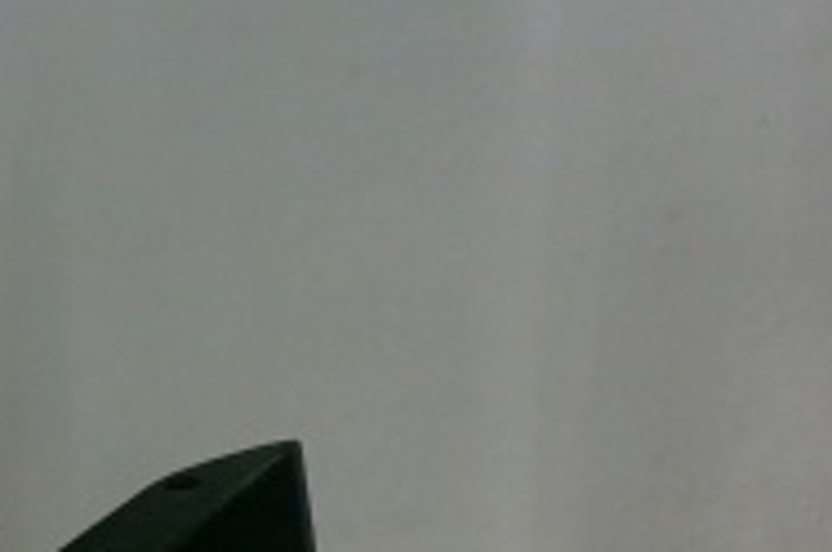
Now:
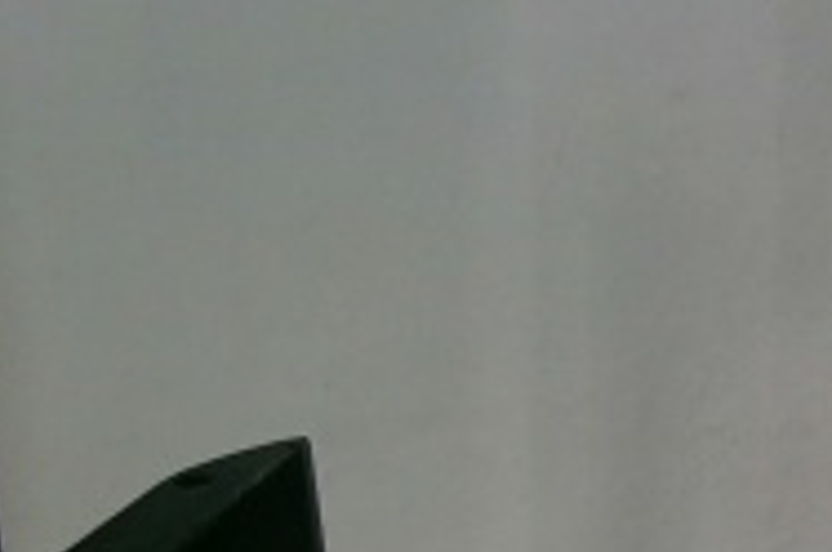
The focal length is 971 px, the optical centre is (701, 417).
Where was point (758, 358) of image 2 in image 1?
[742, 471]
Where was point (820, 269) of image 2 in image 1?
[806, 387]
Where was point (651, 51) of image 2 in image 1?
[648, 172]
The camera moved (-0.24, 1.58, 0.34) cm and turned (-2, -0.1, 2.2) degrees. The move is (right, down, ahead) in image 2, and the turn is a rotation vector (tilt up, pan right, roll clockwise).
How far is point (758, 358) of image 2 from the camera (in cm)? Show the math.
Same point in image 1: (742, 471)
Lens distortion: small
Without the rotation = (742, 471) rotated by (2, 0.1, -2.2) degrees = (745, 435)
Parallax in y = 435 − 358 = 77 px
Pixels from centre = 435 − 417 = 18 px
Depth = (focal length × move down − pixels from centre × move ahead) / parallax = (971 × 1.58 − 18 × 0.34) / 77 = (1534.18 − 6.12) / 77 = 1528.06 / 77 = 19.8 cm
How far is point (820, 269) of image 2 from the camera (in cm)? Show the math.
Same point in image 1: (806, 387)
Lens distortion: small
Without the rotation = (806, 387) rotated by (2, 0.1, -2.2) degrees = (806, 349)
Parallax in y = 349 − 269 = 80 px
Pixels from centre = 349 − 417 = -68 px
Depth = (focal length × move down − pixels from centre × move ahead) / parallax = (971 × 1.58 − (-68) × 0.34) / 80 = (1534.18 − (-23.12)) / 80 = 1557.3 / 80 = 19.5 cm
